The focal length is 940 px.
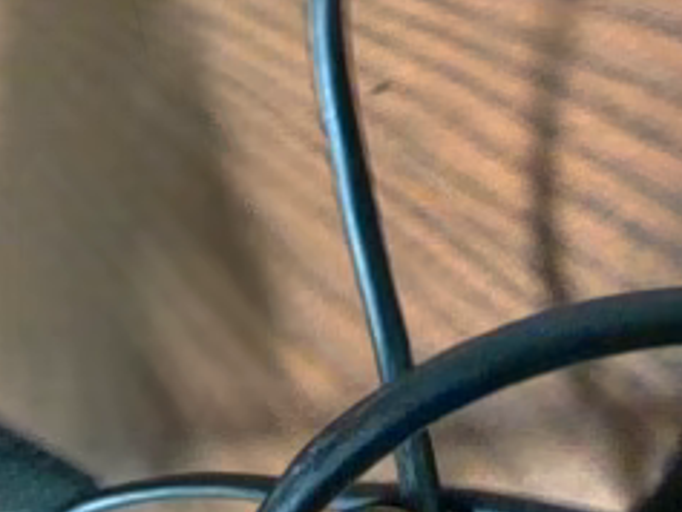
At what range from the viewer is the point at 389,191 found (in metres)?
0.155

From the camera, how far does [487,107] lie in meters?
0.139

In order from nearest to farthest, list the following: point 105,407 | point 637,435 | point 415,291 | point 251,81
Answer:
1. point 637,435
2. point 415,291
3. point 251,81
4. point 105,407

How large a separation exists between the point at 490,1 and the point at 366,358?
0.194 feet

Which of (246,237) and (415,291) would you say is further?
(246,237)

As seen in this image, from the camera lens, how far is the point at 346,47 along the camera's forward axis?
0.162 meters

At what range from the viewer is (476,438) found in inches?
5.45

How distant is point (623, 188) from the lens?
12.1 centimetres

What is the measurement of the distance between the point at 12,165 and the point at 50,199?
0.036 meters

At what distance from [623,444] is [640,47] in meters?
0.049

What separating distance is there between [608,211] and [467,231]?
0.024 m

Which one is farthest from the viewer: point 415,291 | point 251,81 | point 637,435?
point 251,81

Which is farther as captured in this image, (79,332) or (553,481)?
(79,332)

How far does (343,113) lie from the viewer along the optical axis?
0.515 feet

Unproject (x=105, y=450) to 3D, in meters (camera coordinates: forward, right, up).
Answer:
(0.239, -0.062, -0.051)

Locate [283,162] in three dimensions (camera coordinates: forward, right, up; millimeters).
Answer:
(178, -11, 18)

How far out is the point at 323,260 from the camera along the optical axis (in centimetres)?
16.8

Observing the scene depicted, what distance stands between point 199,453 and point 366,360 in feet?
0.195

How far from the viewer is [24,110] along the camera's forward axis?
290mm

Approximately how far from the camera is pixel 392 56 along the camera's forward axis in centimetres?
15.5

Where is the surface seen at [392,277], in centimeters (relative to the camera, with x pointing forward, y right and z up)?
(15.1, 0.8, -0.4)

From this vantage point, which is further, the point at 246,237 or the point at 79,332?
the point at 79,332

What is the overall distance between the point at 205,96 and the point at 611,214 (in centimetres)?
10.5
